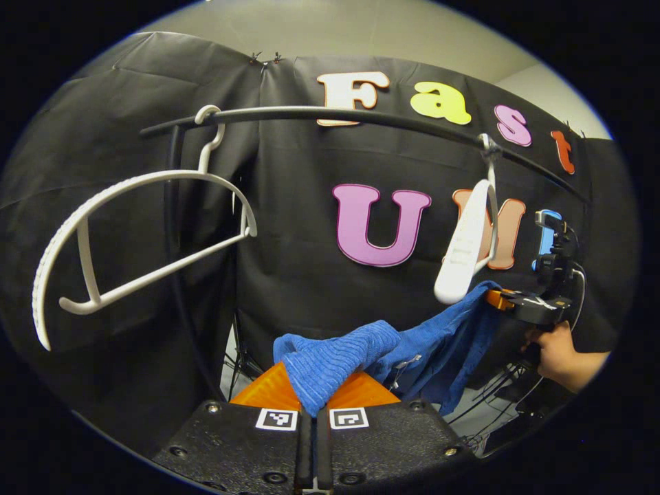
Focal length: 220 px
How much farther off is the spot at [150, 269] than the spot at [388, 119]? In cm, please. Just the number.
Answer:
21.8
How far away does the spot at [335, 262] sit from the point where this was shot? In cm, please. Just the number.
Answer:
73.5
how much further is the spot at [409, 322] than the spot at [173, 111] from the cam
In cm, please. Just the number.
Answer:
33.3
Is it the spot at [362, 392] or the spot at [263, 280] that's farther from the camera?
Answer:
spot at [263, 280]
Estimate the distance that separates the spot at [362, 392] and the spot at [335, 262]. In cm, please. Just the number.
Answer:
64.9
